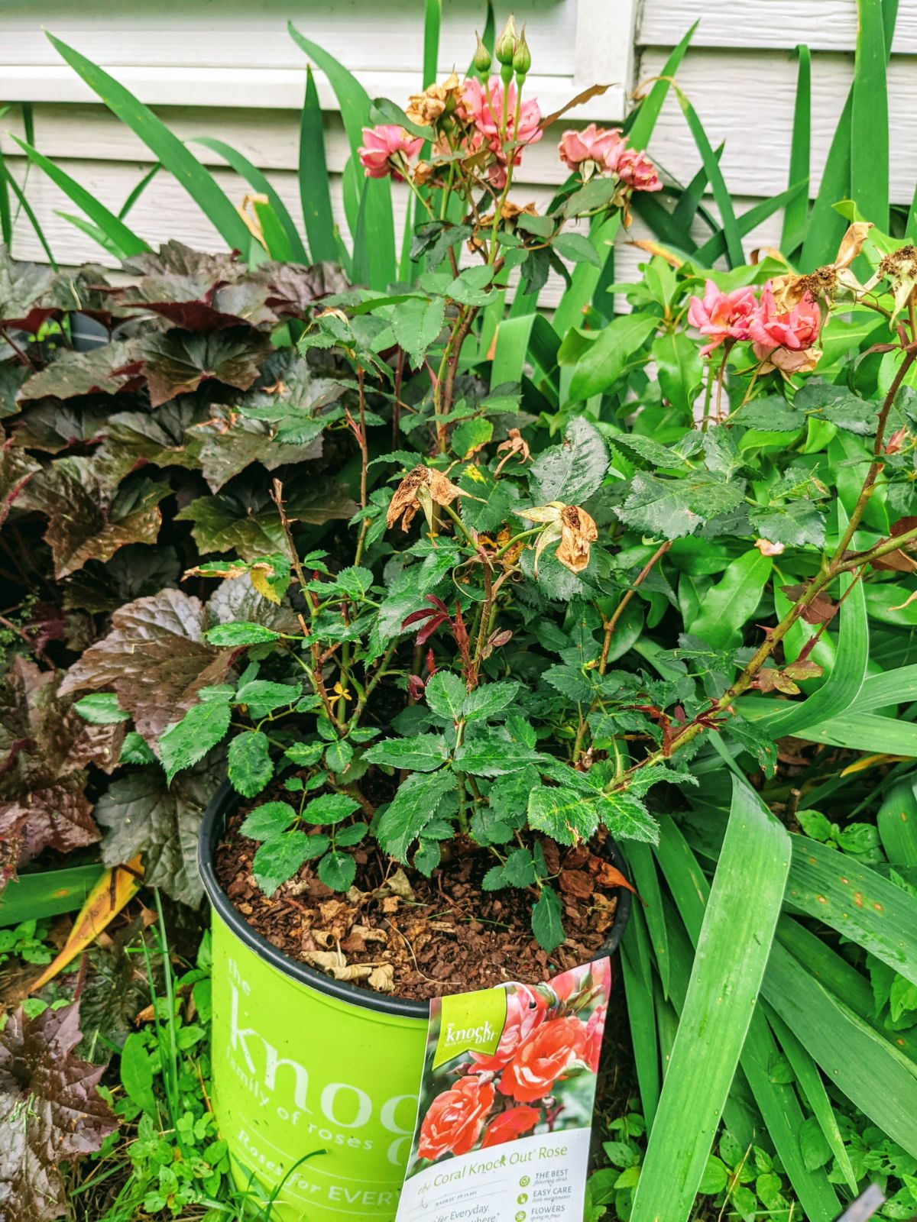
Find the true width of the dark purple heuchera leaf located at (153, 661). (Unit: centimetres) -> approx. 10.0 centimetres
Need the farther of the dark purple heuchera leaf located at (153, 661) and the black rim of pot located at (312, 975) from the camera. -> the dark purple heuchera leaf
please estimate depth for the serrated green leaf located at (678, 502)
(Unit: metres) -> approx. 0.519 metres
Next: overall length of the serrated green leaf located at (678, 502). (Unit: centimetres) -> approx. 6.1 centimetres
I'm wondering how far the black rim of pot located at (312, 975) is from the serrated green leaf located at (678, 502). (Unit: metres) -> approx. 0.312 metres
